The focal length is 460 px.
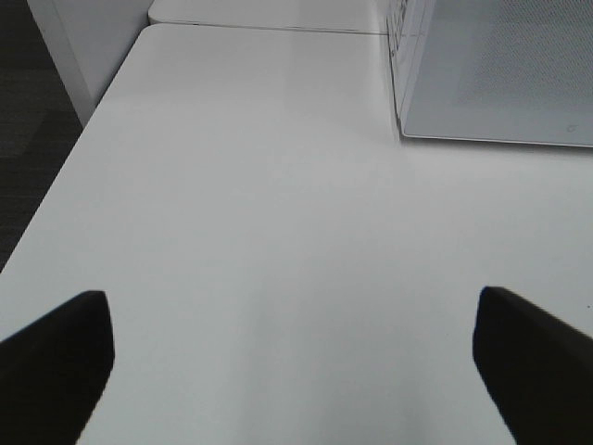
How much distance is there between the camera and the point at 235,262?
400 mm

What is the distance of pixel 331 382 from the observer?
0.331 m

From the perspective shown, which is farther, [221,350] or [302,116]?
[302,116]

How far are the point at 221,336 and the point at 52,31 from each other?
0.375m

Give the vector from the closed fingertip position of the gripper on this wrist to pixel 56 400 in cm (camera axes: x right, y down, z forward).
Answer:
(-4.9, 0.9, -2.6)

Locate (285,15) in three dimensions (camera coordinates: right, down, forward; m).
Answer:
(-0.013, -0.279, 0.687)

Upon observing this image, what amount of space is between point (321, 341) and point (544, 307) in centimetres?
18.3

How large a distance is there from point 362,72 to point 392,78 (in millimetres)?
39

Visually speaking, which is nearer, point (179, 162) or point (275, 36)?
point (179, 162)

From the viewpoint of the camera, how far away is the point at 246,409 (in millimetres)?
319

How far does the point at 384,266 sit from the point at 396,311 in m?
0.043

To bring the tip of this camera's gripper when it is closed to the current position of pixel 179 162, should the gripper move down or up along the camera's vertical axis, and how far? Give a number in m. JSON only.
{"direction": "up", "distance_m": 0.074}

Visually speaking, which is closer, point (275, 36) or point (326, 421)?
point (326, 421)

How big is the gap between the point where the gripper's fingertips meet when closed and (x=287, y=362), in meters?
0.237

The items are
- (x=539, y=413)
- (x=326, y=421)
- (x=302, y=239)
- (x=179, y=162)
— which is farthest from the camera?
(x=179, y=162)

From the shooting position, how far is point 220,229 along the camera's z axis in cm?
42.5

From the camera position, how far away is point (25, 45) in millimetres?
1772

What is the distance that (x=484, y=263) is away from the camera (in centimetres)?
40.0

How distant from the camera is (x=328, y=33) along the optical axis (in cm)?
65.2

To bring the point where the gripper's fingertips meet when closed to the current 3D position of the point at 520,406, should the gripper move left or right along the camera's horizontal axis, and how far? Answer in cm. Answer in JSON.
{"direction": "right", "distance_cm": 5.0}

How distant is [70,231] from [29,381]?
372mm

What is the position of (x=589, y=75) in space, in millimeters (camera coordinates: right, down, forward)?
(272, -117, 425)

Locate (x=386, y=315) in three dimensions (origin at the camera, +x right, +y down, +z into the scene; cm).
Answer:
(7.4, 9.1, 36.7)

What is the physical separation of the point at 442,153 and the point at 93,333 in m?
0.441

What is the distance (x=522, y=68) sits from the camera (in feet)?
1.393

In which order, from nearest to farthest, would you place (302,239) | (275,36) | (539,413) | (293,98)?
(539,413)
(302,239)
(293,98)
(275,36)

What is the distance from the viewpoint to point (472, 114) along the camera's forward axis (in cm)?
46.6
